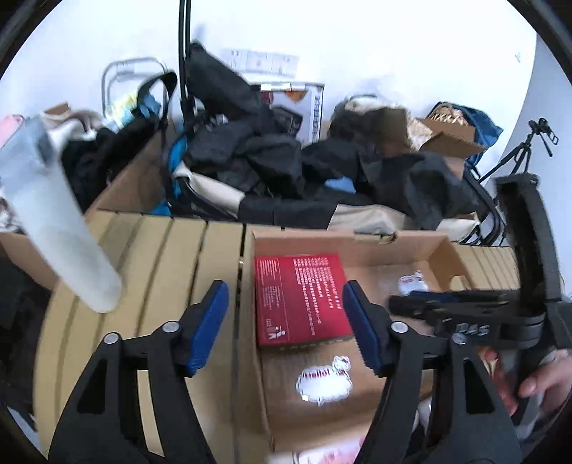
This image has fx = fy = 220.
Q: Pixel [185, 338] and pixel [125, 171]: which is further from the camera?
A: It would be pixel [125, 171].
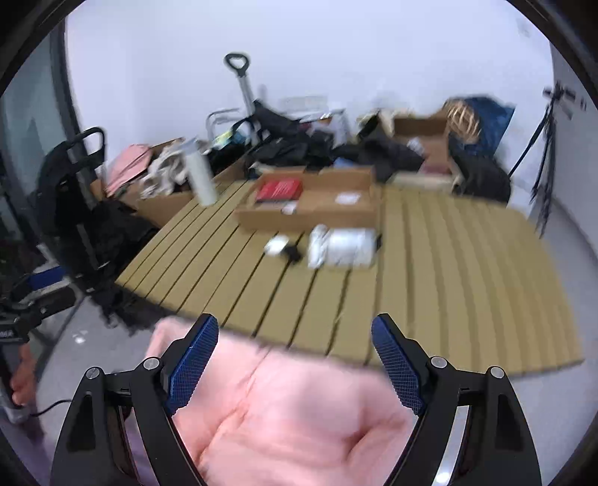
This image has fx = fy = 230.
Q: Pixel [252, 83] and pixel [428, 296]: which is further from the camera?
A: It would be pixel [252, 83].
